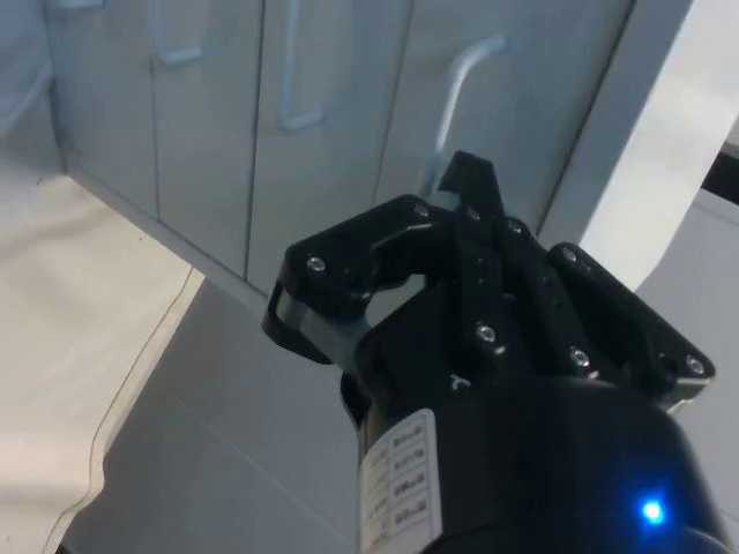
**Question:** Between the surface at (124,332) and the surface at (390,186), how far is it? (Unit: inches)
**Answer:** 16.0 in

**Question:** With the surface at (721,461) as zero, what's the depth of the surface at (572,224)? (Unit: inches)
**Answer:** -31.7 in

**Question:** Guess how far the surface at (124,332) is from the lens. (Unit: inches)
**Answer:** 24.9 in

